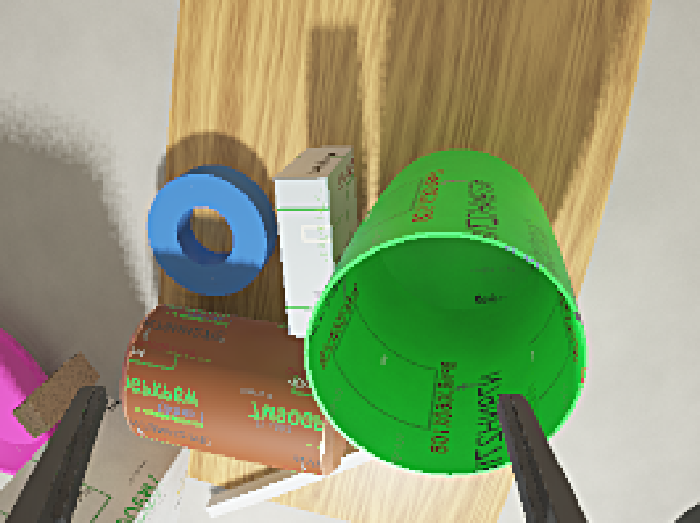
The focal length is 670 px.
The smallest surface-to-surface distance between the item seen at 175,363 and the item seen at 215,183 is 8 millimeters.
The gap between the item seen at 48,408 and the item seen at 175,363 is 57 millimeters.
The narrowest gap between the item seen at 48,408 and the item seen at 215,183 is 106 millimeters.
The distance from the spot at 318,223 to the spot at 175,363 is 103 millimeters.
